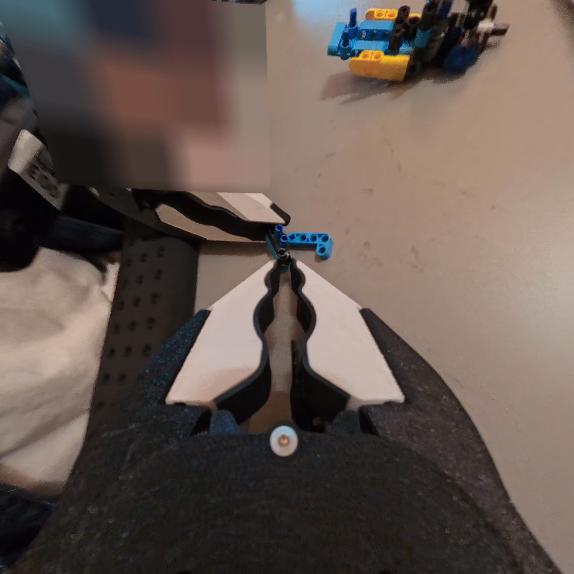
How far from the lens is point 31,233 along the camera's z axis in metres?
0.147

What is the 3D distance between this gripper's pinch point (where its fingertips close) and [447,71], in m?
0.161

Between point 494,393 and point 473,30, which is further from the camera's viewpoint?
point 473,30

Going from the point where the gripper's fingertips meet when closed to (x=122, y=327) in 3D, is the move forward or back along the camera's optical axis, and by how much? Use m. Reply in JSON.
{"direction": "forward", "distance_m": 0.061}

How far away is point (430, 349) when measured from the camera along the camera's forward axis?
0.120 meters

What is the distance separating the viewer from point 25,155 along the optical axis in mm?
141

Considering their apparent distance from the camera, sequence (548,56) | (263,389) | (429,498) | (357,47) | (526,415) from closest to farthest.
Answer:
(429,498) → (263,389) → (526,415) → (548,56) → (357,47)

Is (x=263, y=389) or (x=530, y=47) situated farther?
(x=530, y=47)

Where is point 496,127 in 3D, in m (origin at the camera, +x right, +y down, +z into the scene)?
(0.116, -0.089, 0.133)

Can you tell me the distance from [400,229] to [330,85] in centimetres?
15.0

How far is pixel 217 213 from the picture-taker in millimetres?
181

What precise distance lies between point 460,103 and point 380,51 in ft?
0.208

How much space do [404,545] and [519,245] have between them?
0.134 m

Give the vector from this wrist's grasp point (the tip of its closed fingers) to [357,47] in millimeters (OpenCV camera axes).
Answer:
(49, -149, 13)

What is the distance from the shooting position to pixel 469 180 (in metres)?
0.133

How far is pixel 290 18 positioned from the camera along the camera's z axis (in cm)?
25.2

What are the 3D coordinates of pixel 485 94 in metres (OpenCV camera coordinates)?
(0.116, -0.112, 0.141)

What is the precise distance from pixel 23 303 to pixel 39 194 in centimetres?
15.5

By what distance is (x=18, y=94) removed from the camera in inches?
6.51

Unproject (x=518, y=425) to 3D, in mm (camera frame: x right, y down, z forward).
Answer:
(95, 57, 99)

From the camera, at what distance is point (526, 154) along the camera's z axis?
0.123 metres

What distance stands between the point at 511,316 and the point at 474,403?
4.3 cm

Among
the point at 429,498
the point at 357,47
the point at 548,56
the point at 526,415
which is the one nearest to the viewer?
the point at 429,498

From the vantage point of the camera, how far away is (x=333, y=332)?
0.084 meters

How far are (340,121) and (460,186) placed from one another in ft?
0.343

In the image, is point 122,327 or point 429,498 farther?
point 122,327

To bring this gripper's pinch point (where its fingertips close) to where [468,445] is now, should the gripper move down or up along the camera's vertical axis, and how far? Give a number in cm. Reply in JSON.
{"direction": "down", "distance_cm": 5.1}
